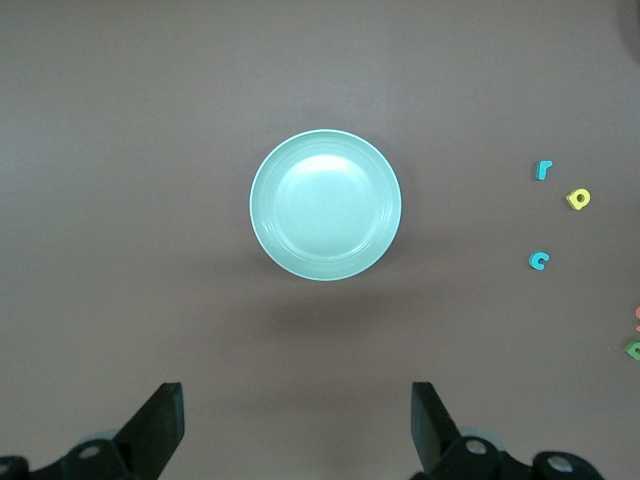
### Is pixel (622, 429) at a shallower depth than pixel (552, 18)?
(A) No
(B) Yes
A

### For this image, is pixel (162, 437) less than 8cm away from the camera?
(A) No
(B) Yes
A

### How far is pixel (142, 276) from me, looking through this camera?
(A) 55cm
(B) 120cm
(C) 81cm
A

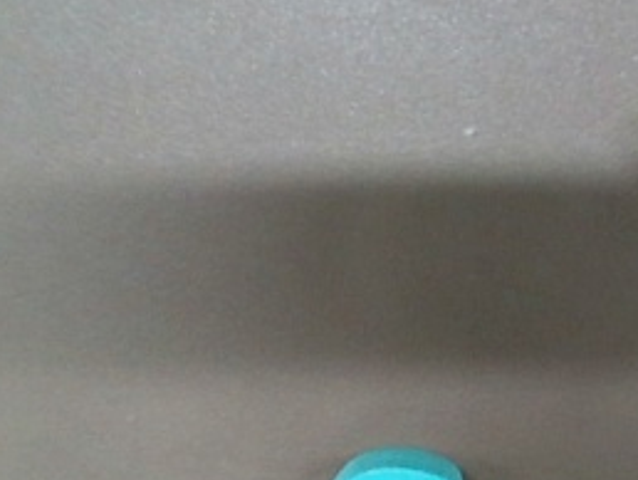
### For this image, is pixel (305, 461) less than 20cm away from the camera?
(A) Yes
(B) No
A

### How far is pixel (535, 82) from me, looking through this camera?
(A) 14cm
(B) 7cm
A

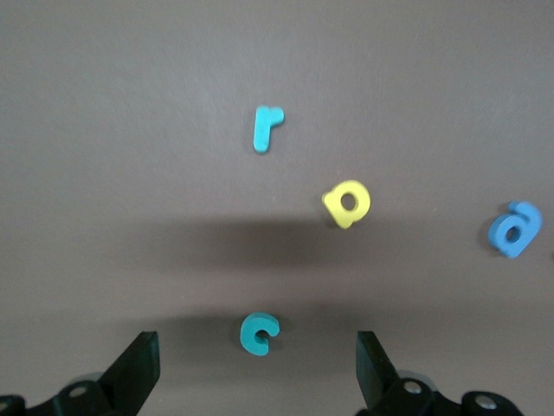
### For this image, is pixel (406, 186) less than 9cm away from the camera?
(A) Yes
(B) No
B

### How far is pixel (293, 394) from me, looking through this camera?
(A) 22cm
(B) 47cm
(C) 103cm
A

